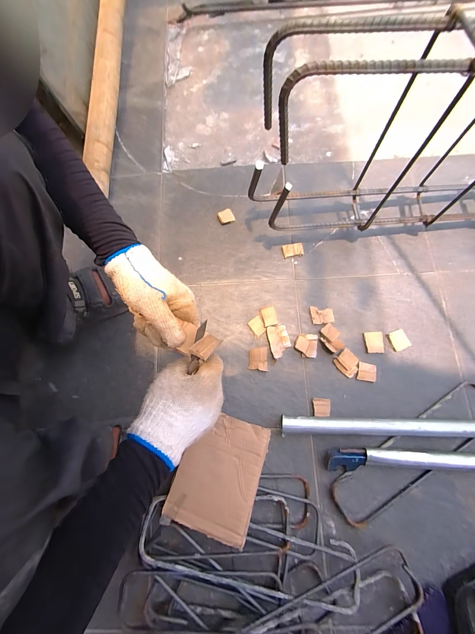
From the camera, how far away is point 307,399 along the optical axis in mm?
507

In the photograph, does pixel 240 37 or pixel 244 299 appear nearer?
pixel 244 299

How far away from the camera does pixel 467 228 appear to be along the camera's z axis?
583mm

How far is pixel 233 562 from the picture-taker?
1.404ft

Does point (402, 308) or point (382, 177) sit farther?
point (382, 177)

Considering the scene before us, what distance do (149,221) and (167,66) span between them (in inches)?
20.14

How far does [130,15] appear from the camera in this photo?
76.5cm

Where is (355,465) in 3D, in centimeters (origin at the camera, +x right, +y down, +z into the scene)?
(20.5, 25.9, 45.4)

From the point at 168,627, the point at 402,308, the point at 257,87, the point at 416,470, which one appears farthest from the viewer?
the point at 257,87

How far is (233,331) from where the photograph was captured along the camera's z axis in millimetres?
548

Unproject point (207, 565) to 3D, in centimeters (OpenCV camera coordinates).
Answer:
(-4.9, 40.7, 42.8)

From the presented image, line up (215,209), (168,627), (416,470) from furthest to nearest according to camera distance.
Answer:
(215,209), (416,470), (168,627)

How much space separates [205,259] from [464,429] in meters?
0.582

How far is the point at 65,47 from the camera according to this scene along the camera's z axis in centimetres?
55.9

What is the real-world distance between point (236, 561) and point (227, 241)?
0.598 meters

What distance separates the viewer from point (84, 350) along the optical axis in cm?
54.9

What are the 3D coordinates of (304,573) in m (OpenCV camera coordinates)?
(0.115, 0.440, 0.447)

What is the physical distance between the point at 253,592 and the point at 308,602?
8.4cm

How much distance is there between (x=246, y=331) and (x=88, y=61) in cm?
74.5

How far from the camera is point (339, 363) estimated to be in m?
0.512

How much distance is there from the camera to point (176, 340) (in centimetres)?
32.1

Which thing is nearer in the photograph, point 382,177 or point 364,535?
point 364,535

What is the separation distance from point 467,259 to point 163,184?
704 millimetres
